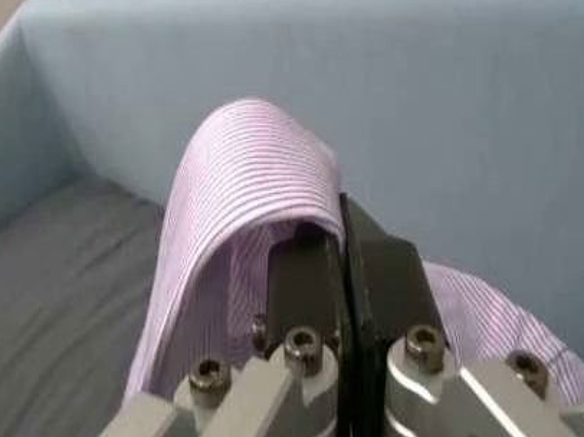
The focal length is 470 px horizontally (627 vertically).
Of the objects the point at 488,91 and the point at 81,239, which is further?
the point at 81,239

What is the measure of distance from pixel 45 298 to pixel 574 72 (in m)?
0.951

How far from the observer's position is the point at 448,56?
573 millimetres

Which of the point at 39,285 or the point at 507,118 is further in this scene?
the point at 39,285

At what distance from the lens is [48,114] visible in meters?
1.293

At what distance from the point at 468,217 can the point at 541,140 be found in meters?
0.132

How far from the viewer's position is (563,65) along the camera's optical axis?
0.497 metres

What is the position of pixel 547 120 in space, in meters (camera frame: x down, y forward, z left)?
(-0.083, 0.529, -0.288)

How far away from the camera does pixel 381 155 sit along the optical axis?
0.695 metres

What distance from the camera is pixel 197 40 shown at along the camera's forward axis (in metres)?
0.845

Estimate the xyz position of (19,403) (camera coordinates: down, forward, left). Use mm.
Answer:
(225, 742, 443)

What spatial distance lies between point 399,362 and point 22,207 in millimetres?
1394

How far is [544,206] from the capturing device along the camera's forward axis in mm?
569

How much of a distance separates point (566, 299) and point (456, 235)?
0.493ft

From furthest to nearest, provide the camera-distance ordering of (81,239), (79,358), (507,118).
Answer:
(81,239), (79,358), (507,118)

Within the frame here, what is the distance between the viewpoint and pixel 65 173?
4.451 feet

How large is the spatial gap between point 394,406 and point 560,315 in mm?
626

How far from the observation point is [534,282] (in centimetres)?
62.0

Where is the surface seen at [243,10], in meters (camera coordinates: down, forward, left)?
(-0.254, 0.766, 0.079)

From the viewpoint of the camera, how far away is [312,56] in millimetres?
701

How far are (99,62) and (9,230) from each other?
430 millimetres

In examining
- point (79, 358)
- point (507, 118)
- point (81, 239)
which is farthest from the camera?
point (81, 239)
